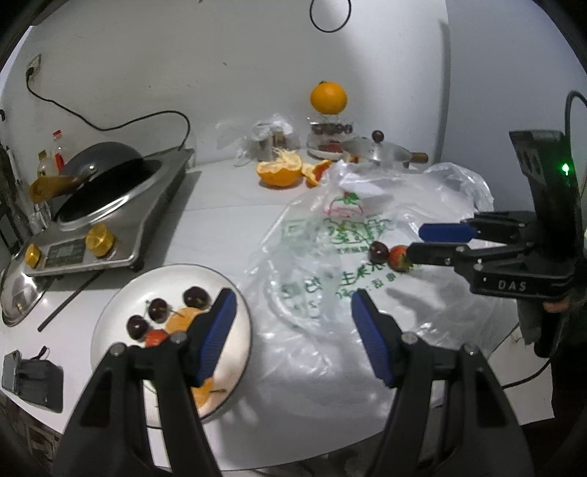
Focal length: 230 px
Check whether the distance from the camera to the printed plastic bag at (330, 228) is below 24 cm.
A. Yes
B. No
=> B
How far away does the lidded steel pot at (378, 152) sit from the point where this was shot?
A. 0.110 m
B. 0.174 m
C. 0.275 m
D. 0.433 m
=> D
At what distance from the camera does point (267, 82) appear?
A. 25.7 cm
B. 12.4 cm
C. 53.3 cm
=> C
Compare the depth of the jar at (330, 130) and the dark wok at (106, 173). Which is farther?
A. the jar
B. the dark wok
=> A
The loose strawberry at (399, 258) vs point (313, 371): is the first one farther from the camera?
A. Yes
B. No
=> A
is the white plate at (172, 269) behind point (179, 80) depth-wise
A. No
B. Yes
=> A
